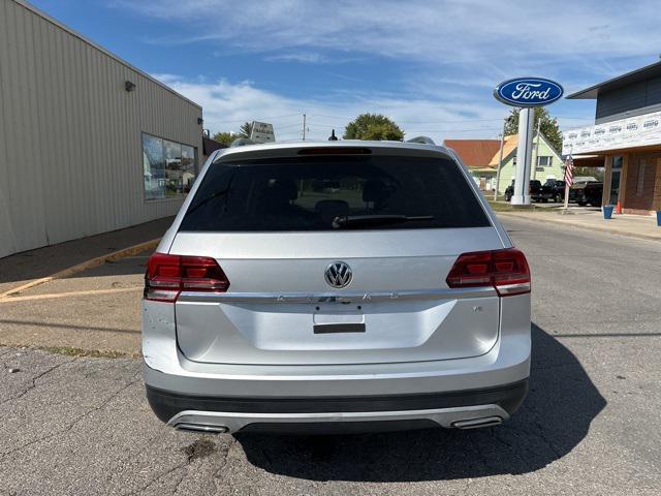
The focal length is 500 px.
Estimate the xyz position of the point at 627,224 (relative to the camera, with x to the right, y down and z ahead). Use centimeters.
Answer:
(1177, -92, 1991)

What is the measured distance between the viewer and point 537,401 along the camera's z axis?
12.1 feet

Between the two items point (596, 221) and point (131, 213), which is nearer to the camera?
point (131, 213)

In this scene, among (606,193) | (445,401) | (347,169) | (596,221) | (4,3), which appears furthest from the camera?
(606,193)

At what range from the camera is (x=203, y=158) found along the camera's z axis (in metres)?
23.5

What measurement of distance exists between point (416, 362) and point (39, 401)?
2.87 meters

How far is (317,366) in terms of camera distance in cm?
236

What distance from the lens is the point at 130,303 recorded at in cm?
614

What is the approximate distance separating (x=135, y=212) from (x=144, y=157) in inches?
68.7

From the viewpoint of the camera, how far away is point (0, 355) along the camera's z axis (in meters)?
4.49

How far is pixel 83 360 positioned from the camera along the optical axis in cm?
445

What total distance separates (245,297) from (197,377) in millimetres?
439

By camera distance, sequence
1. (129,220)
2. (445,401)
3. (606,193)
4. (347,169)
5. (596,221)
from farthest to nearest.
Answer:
(606,193) > (596,221) > (129,220) > (347,169) > (445,401)

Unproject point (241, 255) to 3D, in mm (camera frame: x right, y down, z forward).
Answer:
(-426, 37, 2393)

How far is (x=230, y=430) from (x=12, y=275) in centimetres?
658

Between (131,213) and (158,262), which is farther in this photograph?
(131,213)

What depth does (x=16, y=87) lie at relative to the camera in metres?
8.74

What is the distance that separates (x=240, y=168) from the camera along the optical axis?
2.83 metres

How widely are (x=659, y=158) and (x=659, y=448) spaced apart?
2598 centimetres

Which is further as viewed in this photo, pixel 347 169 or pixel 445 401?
pixel 347 169

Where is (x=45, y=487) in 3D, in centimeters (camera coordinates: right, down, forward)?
(-150, 126, 265)

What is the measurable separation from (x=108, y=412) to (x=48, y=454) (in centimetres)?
53

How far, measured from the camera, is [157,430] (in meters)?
3.25
